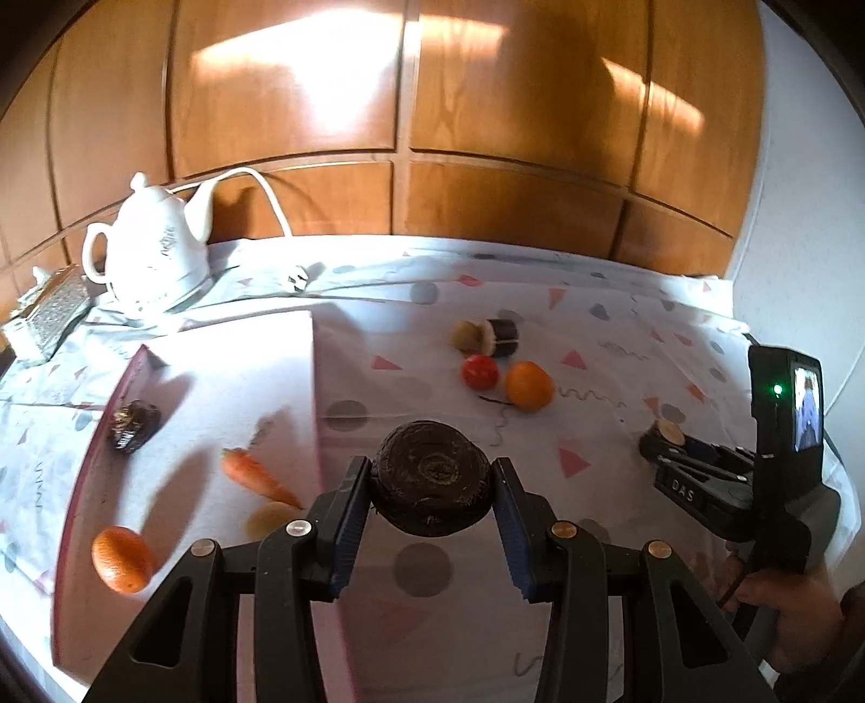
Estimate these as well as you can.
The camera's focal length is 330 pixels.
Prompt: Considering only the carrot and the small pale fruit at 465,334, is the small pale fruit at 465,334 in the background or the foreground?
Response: the background

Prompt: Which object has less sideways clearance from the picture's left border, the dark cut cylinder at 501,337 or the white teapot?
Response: the white teapot

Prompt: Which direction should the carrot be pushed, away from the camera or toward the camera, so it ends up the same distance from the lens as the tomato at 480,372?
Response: away from the camera

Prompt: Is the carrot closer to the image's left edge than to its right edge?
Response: yes

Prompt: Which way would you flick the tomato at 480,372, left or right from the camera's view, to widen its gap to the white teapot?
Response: right

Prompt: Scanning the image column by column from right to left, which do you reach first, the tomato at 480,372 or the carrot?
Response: the tomato

